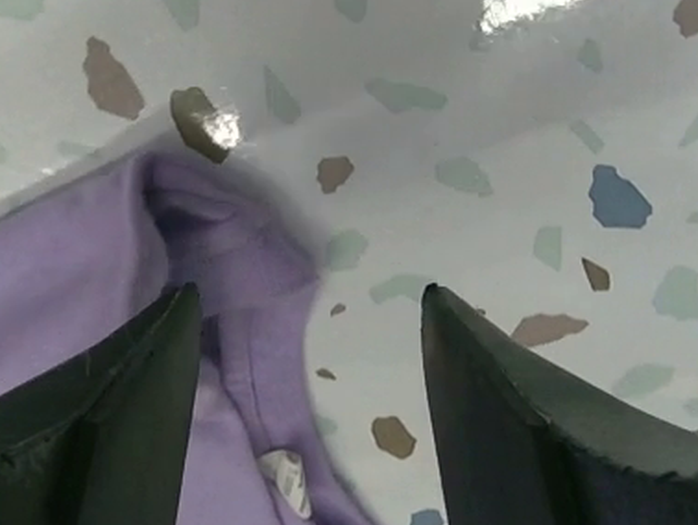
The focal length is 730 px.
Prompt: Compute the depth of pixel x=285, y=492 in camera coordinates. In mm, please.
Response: 241 millimeters

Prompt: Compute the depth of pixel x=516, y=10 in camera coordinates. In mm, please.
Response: 155 millimeters

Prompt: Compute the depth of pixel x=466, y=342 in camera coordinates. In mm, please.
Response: 114 millimeters

